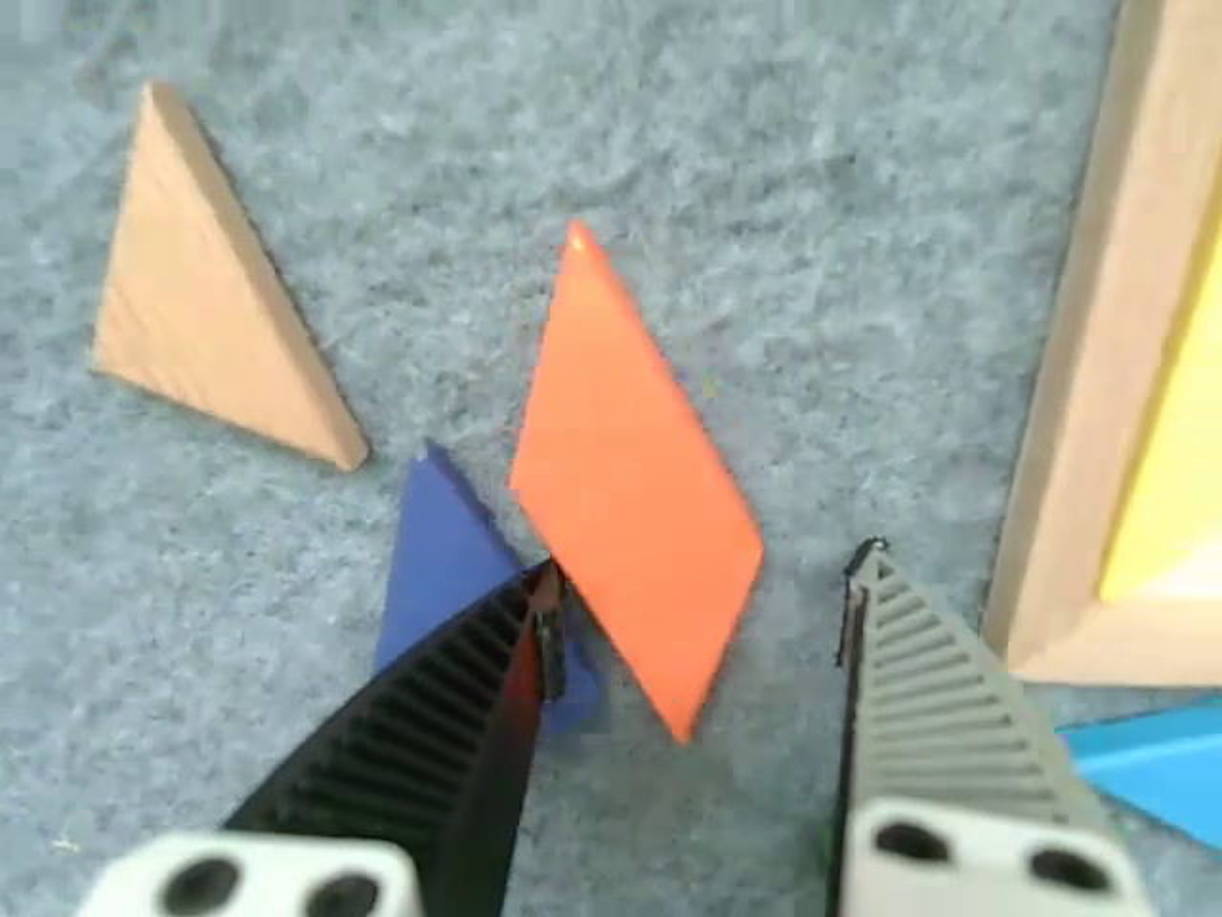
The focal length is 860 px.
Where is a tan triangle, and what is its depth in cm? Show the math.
Pixel: (201, 325)
Opposite edges: (94, 360), (271, 266)
Span in pixels = sqrt((271 - 94)**2 + (360 - 266)**2) = 200 px
Physical span ~ 2.4 cm
Depth = focal length * physical span / span in pixels = 860 * 2.4 / 200 = 10.3 cm
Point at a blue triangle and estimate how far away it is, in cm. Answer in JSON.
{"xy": [1156, 763], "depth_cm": 12.6}
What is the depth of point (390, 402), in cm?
11.4
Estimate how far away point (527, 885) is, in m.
0.150
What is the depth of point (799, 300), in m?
0.108
